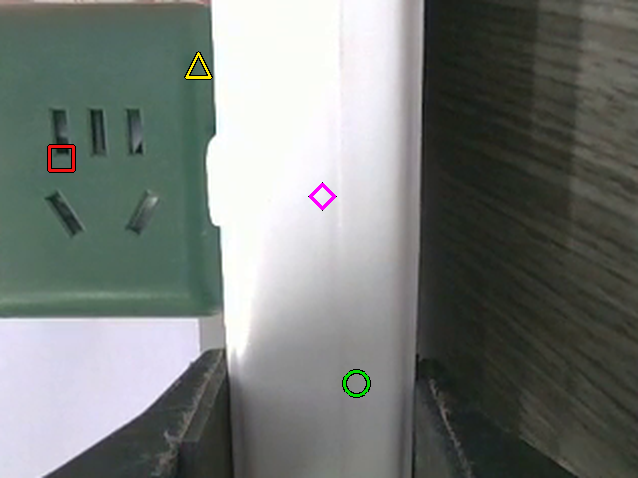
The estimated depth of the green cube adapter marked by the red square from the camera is 5.7 inches.
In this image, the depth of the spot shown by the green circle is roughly 4.7 inches.
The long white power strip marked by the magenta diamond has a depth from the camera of 4.4 inches.
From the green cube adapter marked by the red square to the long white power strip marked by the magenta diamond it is 2.2 inches.
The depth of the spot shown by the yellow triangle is 5.5 inches.
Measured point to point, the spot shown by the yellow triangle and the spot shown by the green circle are 2.5 inches apart.
